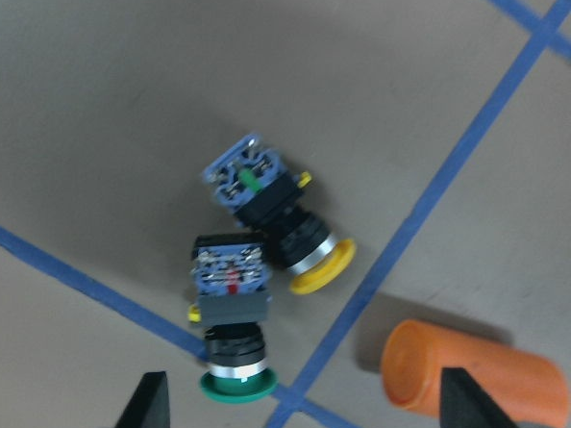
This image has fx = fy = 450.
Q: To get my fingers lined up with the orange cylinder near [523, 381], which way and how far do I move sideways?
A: Right: 12 centimetres.
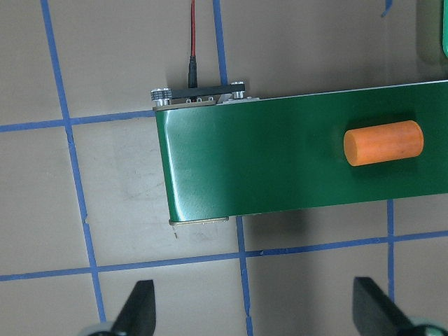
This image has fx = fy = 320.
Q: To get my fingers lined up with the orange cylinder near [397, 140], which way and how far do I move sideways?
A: Right: 19 centimetres.
